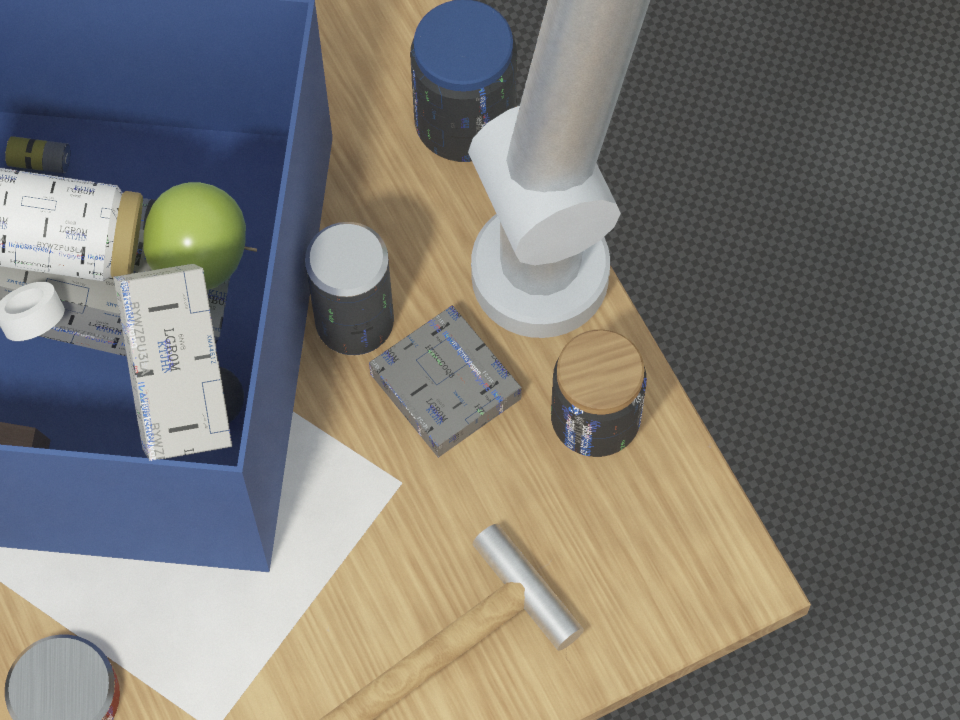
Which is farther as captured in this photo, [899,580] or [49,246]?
[899,580]

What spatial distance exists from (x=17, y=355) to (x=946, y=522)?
111.2 centimetres

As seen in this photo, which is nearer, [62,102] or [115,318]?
[115,318]

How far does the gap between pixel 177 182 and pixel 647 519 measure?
19.75 inches

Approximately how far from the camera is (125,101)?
1.98 m

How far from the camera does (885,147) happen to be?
274.6cm

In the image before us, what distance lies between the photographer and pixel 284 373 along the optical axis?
1832 mm

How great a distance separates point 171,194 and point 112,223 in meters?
0.05

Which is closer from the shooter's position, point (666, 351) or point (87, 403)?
point (87, 403)

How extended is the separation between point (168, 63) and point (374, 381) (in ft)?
1.03

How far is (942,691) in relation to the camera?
2.47 meters

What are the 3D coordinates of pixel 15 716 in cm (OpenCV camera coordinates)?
(-35.5, 27.3, 176.9)

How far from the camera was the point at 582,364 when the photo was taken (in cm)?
181.3

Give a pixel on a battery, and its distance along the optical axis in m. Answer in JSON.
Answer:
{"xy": [37, 154], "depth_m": 1.976}

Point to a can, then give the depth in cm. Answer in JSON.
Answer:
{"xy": [350, 288], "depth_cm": 181.8}

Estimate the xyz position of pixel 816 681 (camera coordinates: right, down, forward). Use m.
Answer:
(0.361, 0.345, 2.480)

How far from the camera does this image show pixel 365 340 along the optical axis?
1.90m

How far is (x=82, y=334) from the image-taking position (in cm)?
182.6

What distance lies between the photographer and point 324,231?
183.9 centimetres
